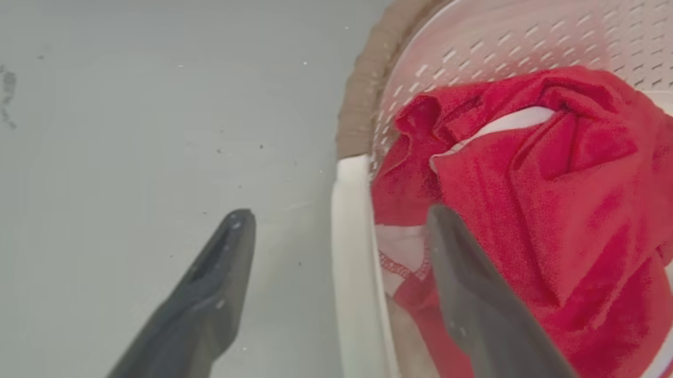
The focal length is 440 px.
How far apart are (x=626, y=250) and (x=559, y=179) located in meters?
0.04

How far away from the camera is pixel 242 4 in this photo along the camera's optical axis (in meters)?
0.29

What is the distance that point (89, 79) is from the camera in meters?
0.29

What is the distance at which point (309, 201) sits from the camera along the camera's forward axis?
0.894 feet

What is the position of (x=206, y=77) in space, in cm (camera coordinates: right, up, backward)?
(-8.4, 7.3, -28.8)

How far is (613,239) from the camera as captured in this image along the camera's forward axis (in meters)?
0.19

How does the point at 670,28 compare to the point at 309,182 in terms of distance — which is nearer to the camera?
the point at 670,28

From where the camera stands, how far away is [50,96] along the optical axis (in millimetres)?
289

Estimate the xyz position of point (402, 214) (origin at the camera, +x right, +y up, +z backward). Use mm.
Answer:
(33, -13, -217)

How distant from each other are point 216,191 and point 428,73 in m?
0.15

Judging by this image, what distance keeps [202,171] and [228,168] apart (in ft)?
0.05

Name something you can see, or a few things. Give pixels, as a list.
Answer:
- white handle [357, 313]

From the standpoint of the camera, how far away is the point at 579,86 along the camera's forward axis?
21.1cm

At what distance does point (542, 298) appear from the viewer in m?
0.18

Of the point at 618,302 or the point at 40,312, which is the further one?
the point at 40,312

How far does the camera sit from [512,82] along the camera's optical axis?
0.22 metres

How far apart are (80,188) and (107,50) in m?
0.09
